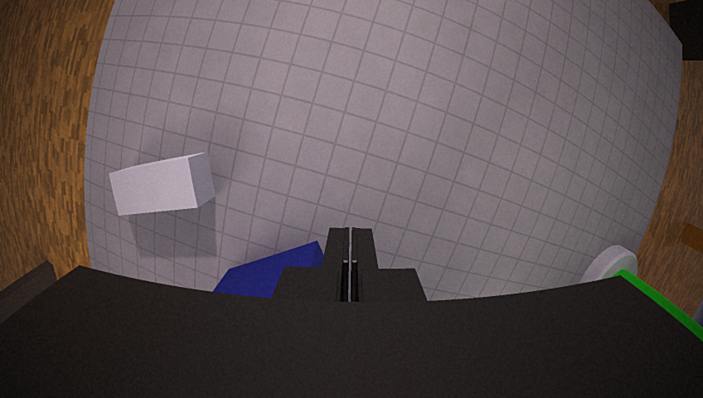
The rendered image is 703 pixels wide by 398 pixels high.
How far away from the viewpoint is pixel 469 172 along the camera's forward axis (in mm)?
182

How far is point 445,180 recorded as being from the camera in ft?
0.60

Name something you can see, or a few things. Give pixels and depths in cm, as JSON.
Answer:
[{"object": "block", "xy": [163, 185], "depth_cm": 15.4}]

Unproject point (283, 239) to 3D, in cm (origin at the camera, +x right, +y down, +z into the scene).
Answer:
(-4.7, 2.8, 19.3)

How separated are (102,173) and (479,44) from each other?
30.7 centimetres

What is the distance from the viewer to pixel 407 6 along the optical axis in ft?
0.50

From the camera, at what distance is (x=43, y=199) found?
0.94m

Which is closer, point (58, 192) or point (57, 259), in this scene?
point (58, 192)

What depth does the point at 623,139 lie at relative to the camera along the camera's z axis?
0.17 m

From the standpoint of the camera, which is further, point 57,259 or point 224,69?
point 57,259

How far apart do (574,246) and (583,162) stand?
0.252 feet

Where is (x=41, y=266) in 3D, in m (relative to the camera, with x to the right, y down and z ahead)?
(-1.897, 0.413, 0.971)

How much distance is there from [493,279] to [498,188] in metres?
0.07

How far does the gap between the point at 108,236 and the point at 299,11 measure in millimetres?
246

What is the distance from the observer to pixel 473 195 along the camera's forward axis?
0.19 m

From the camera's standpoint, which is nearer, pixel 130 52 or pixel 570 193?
pixel 130 52

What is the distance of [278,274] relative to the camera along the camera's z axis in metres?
0.16

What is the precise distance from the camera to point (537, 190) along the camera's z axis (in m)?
0.19
